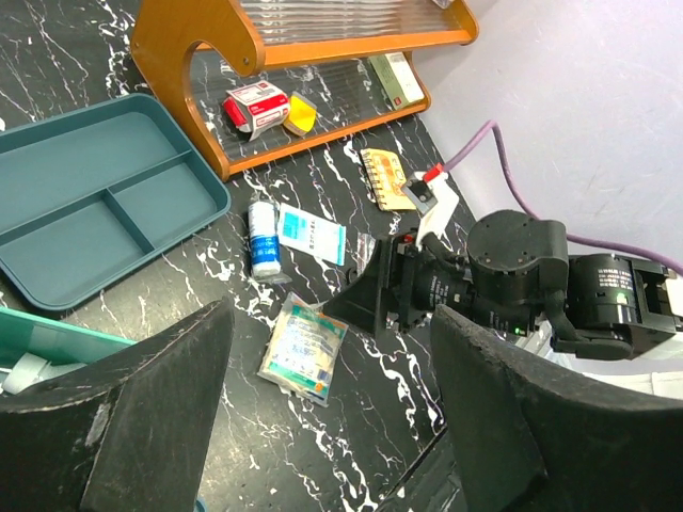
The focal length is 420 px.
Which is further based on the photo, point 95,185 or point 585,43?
point 585,43

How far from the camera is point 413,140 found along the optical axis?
772 mm

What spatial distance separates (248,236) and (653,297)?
0.40 meters

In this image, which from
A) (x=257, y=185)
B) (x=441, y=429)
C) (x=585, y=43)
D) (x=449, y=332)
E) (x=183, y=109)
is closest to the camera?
(x=449, y=332)

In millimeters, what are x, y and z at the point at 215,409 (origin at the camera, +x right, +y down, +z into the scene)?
(-38, 48, 133)

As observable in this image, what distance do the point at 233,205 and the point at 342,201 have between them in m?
0.17

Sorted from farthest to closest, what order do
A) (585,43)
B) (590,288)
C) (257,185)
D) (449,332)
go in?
(585,43) > (257,185) > (590,288) > (449,332)

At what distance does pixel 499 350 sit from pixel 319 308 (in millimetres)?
419

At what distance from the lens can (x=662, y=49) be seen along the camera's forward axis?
58.0cm

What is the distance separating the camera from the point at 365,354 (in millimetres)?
536

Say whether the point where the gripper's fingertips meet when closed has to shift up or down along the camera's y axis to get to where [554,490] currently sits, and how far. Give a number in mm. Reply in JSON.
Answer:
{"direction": "down", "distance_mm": 19}

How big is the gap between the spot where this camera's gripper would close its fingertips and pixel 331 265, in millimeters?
403

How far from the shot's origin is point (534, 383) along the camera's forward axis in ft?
0.26

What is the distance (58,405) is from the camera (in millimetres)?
59

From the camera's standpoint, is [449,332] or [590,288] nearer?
[449,332]

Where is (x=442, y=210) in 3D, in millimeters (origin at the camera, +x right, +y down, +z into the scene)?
(104, -46, 402)

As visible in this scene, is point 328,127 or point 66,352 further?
point 328,127

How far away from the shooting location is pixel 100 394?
7.0 cm

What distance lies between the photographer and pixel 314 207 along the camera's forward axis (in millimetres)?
569

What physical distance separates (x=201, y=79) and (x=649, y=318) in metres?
0.54

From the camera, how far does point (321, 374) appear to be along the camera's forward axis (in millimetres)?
462

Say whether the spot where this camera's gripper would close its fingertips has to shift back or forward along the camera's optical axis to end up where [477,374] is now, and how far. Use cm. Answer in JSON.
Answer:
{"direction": "back", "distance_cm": 5.1}

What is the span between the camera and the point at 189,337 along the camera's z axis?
10.9 centimetres

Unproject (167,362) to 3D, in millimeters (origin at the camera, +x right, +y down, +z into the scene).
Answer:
(-38, 23, 95)

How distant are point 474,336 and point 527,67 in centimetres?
73.6

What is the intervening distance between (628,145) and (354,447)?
1.994 feet

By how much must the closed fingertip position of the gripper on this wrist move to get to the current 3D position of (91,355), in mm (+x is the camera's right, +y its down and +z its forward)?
(-173, 51, 149)
